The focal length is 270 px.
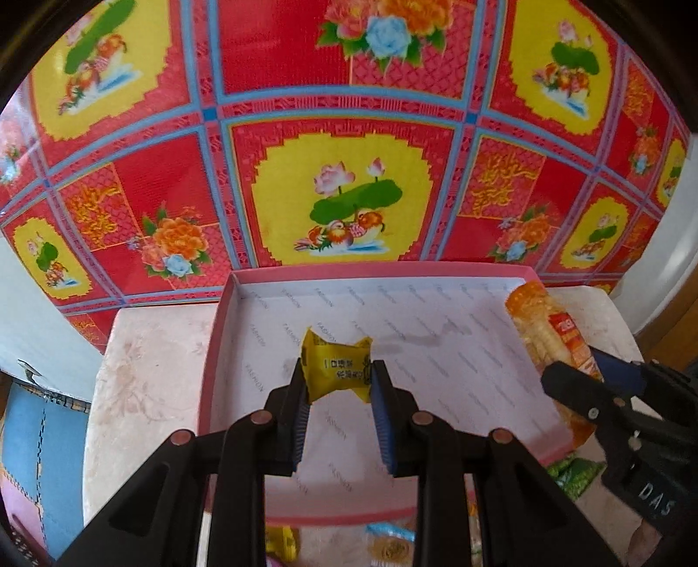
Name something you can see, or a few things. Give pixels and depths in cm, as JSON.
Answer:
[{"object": "shallow pink cardboard box", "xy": [217, 344], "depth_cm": 16.7}, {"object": "small yellow wrapped candy", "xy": [338, 364], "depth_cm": 10.8}]

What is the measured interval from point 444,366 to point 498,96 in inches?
7.52

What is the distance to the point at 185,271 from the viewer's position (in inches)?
7.47

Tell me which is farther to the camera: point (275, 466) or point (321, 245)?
point (321, 245)

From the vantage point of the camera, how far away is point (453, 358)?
190 mm

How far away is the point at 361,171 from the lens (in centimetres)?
14.6

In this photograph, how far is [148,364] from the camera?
17.4 cm

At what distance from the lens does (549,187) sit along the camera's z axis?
152mm

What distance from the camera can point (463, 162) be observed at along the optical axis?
0.142 metres

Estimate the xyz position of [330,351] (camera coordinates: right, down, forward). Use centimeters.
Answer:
(-0.3, 2.2, 10.9)

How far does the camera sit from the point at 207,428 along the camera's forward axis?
131mm

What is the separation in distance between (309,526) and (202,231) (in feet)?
0.632

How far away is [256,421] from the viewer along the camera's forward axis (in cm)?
7.4

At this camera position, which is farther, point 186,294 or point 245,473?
point 186,294

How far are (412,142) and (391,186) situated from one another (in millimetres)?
33

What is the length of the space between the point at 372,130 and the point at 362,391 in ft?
0.444

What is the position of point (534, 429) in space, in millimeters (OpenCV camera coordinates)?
(154, 104, 149)

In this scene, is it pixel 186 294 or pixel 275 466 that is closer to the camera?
pixel 275 466
